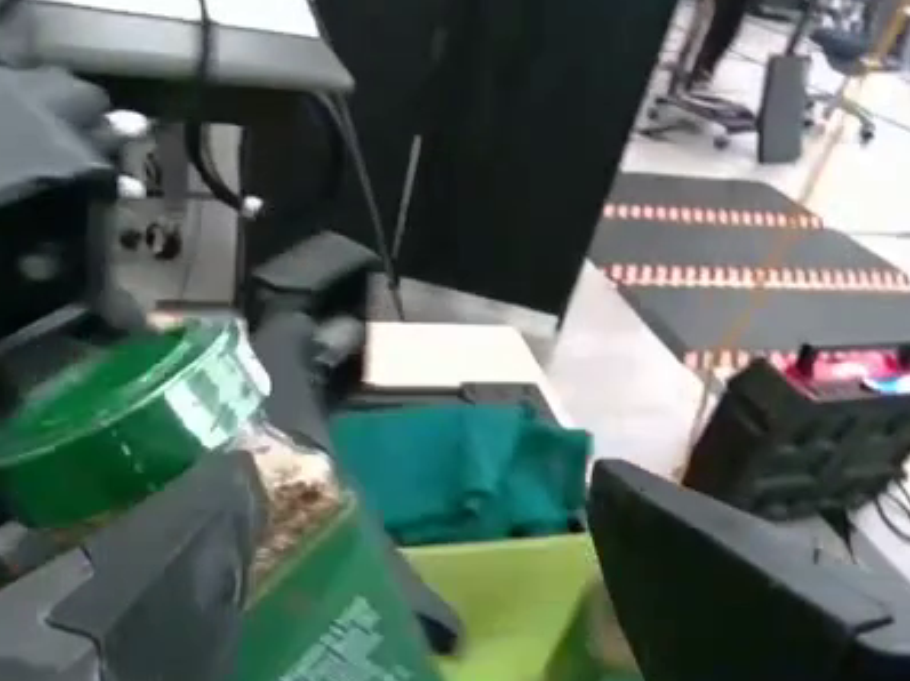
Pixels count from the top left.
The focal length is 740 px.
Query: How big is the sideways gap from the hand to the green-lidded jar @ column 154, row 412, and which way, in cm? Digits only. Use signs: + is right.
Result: -4.3
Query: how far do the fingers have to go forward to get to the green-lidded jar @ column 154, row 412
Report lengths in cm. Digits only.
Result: 1.0
